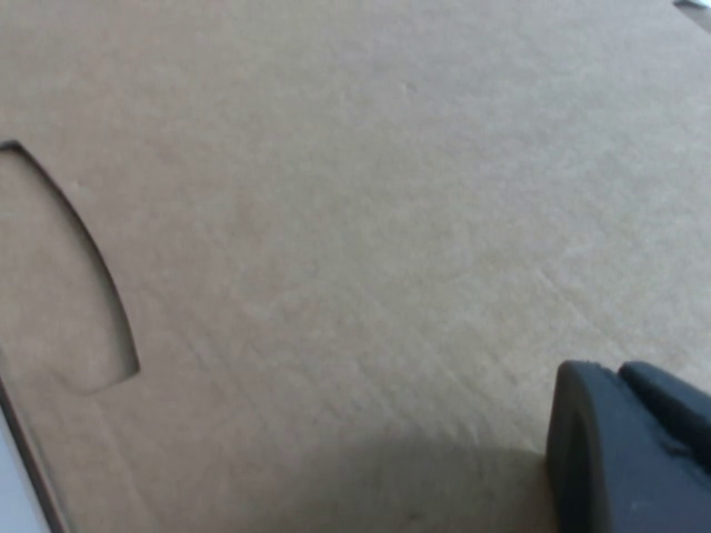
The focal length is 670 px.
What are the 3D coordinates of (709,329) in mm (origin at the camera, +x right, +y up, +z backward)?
(75, -11, -142)

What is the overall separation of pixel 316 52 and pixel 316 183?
52 mm

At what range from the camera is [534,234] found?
15.4 centimetres

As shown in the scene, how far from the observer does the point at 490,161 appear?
16.9 centimetres

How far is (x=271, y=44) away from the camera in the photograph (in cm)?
19.0

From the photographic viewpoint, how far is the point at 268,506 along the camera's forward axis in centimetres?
11.0

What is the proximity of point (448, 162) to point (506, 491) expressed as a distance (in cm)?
8.3

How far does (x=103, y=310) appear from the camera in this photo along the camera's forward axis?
5.15 inches

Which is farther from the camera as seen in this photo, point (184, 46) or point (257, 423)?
point (184, 46)

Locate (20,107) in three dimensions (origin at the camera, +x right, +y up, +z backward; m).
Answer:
(-0.080, 0.041, -0.165)

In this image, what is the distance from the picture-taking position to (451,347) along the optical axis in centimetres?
13.3

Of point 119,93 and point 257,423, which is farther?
point 119,93

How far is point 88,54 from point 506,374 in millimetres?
135

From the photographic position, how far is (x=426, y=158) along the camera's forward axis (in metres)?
0.167

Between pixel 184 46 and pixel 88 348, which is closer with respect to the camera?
pixel 88 348

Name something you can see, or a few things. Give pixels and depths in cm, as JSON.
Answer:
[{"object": "curved cut", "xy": [83, 279], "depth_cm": 13.6}]

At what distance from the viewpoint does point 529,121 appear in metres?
0.181

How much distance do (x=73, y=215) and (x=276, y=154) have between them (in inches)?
1.87
